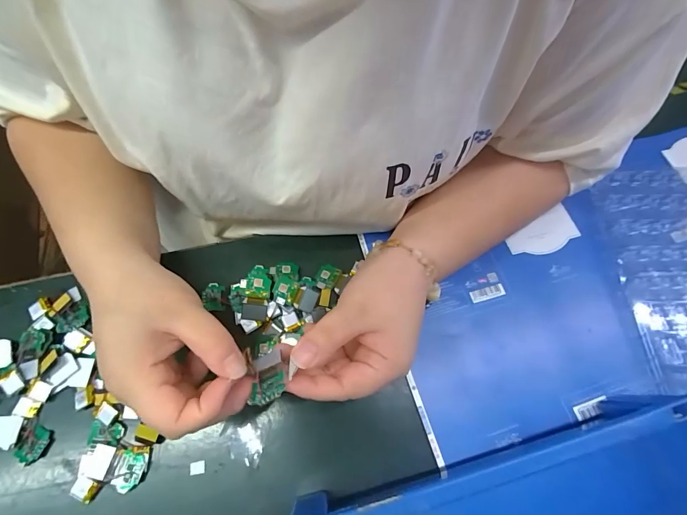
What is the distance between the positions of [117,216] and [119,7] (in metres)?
0.14

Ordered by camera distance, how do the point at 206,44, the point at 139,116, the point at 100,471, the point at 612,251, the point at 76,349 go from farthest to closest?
the point at 612,251 → the point at 76,349 → the point at 100,471 → the point at 139,116 → the point at 206,44

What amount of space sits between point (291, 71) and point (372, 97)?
0.188 feet

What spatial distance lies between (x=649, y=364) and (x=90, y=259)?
0.45 m

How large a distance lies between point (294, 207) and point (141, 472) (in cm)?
22.6

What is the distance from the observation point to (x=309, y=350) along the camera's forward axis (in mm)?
214

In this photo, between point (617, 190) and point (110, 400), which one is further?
point (617, 190)

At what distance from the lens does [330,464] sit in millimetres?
281

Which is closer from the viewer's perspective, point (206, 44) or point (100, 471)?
point (206, 44)

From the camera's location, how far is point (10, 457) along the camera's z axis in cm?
26.6

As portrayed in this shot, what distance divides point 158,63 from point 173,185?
0.10 meters

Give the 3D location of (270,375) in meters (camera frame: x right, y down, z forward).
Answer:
(-0.047, 0.075, 0.229)

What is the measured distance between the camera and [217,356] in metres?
0.22

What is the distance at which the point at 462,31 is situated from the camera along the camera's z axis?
0.18 m

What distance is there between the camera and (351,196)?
257 mm

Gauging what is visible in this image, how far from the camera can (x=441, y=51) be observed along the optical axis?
0.19m

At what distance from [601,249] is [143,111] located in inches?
16.19

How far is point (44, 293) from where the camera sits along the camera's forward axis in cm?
31.2

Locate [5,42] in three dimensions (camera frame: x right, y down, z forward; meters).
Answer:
(-0.216, -0.138, 0.230)

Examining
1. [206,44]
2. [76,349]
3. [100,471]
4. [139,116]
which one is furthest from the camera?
[76,349]

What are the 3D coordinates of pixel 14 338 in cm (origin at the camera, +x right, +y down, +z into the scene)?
(-26.9, 6.7, 29.3)

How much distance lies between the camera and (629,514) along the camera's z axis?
247 millimetres

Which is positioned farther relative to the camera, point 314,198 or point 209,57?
point 314,198
